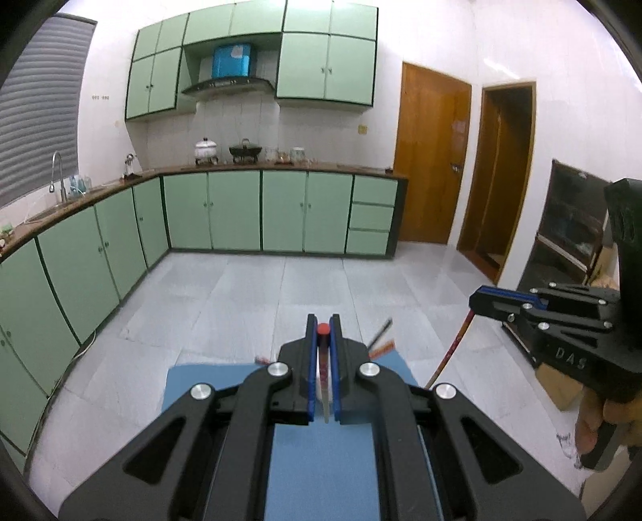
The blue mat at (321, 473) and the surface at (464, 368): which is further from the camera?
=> the surface at (464, 368)
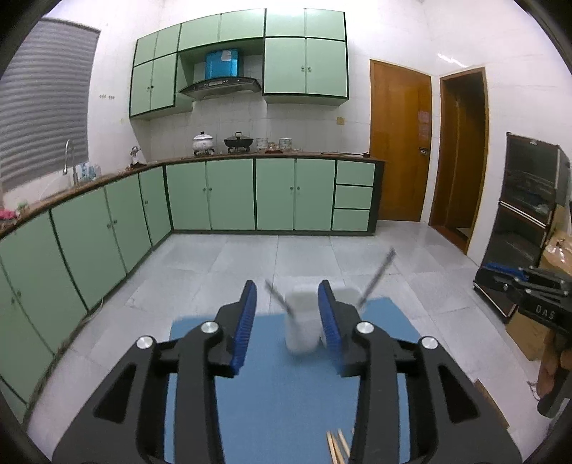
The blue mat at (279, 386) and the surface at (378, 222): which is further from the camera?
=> the surface at (378, 222)
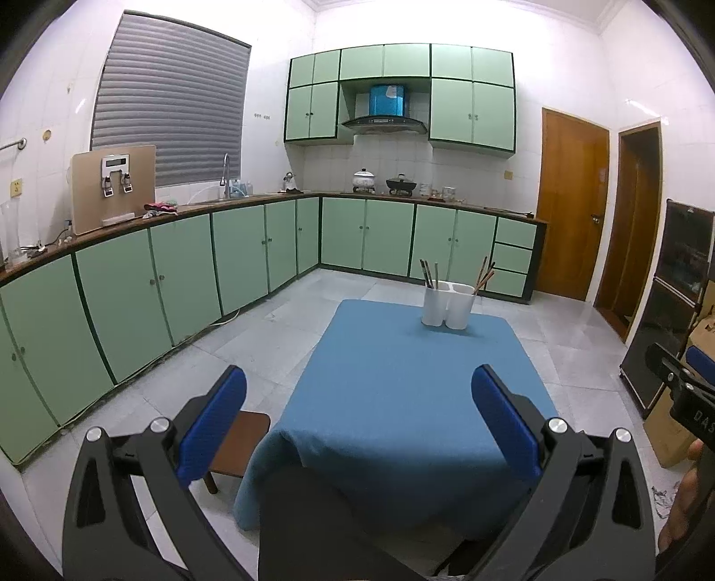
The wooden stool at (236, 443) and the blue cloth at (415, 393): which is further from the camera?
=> the wooden stool
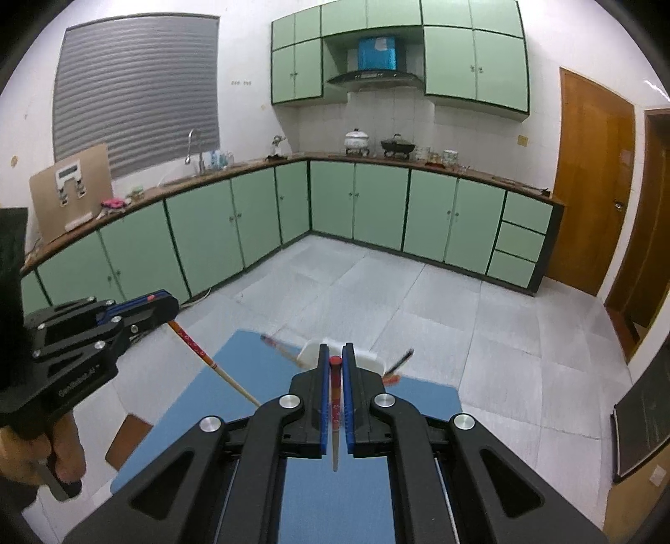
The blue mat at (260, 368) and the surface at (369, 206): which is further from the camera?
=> the surface at (369, 206)
